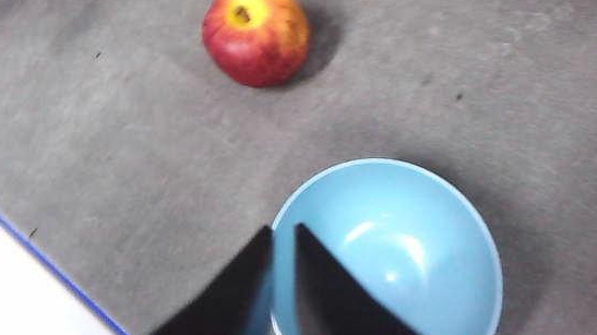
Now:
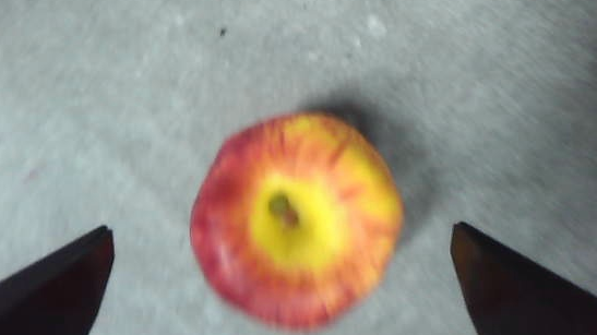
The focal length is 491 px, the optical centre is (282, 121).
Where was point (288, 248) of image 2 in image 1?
[244, 24]
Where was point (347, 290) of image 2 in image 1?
[273, 33]
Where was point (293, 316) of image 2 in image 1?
[249, 49]
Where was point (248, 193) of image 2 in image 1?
[226, 8]
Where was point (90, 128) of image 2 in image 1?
[156, 50]
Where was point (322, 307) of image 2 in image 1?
[260, 41]
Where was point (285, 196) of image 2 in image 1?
[243, 9]
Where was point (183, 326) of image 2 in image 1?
[211, 133]
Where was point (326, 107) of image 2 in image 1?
hidden
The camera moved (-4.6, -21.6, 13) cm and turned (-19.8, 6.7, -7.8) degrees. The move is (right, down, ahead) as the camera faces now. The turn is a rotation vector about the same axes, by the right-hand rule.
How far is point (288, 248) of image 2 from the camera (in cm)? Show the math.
Same point in image 1: (244, 24)
Lens distortion: small
Corrected for the turn = (244, 24) rotated by (19.8, -6.7, 7.8) degrees = (204, -186)
Shift in y = -186 - 248 = -434 px
Pixels from centre = -186 - 121 = -307 px
Depth = (focal length * move down - pixels from centre * move ahead) / shift = (491 * (-21.6) - (-307) * 13) / (-434) = (-10605.6 - (-3991)) / (-434) = -6614.6 / (-434) = 15.2 cm
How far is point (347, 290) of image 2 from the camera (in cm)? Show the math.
Same point in image 1: (273, 33)
Lens distortion: small
Corrected for the turn = (273, 33) rotated by (19.8, -6.7, 7.8) degrees = (236, -168)
Shift in y = -168 - 290 = -458 px
Pixels from centre = -168 - 121 = -289 px
Depth = (focal length * move down - pixels from centre * move ahead) / shift = (491 * (-21.6) - (-289) * 13) / (-458) = (-10605.6 - (-3757)) / (-458) = -6848.6 / (-458) = 15.0 cm
